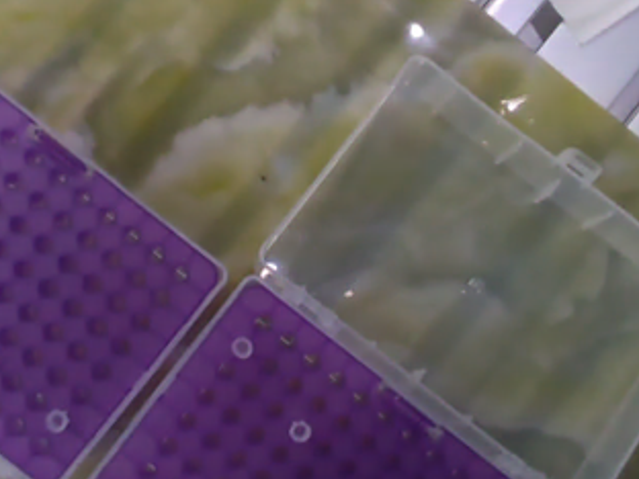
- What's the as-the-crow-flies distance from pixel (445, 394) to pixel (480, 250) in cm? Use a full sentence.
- A string stretched from pixel (445, 394) to pixel (480, 250) would measure 5.0 centimeters.
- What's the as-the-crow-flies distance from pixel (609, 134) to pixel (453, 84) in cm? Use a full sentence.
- The vector from pixel (609, 134) to pixel (453, 84) has a length of 5.6 centimeters.
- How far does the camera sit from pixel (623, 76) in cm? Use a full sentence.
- From the lens, pixel (623, 76) is about 32.6 centimeters away.
